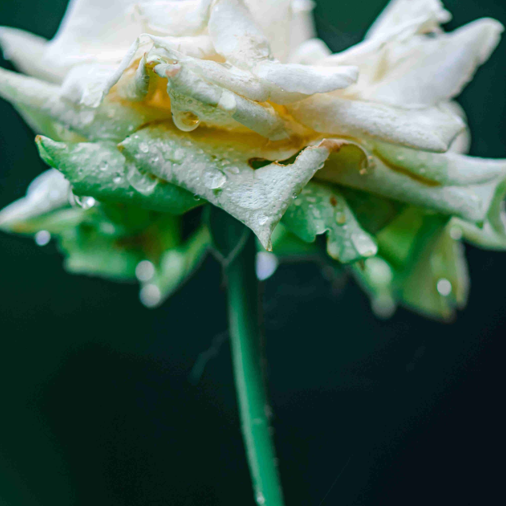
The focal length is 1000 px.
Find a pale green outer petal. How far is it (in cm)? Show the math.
Position in the image: (227, 173)
Endpoints: (122, 143), (297, 191)
Size in pixels = sqrt((297 - 122)^2 + (191 - 143)^2) = 181 px
True size ≈ 3.3 cm
Distance from the camera = focal length * true size / size in pixels = 1000 * 3.3 / 181 = 18.2 cm
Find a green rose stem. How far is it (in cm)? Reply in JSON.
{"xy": [254, 385], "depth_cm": 21.2}
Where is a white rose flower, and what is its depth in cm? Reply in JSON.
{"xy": [254, 136], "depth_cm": 18.9}
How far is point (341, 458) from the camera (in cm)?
27.2
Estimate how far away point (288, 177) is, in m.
0.176
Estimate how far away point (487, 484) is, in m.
0.282
